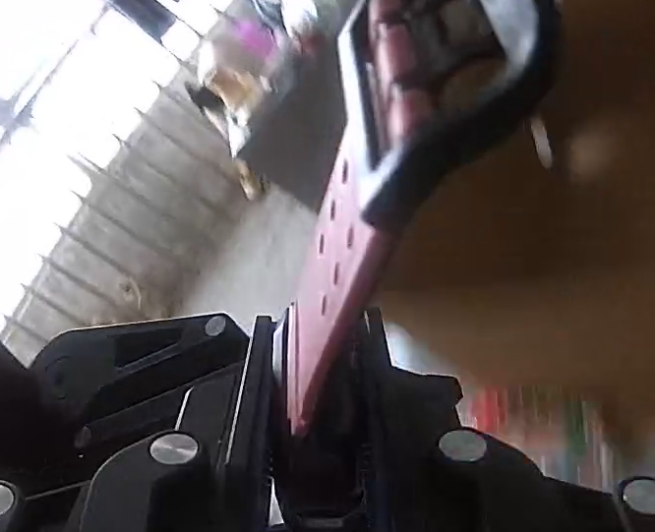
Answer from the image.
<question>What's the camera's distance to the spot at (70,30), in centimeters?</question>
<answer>The depth is 230.3 cm.</answer>
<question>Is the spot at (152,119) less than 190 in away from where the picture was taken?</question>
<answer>yes</answer>
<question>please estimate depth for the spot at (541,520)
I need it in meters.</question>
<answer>Its depth is about 0.070 m.</answer>
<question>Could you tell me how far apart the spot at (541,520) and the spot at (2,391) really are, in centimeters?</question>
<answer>Just about 14.1 cm.</answer>
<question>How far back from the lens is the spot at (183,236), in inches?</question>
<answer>Approximately 105.7 in.</answer>
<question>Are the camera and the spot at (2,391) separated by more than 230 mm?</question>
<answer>no</answer>
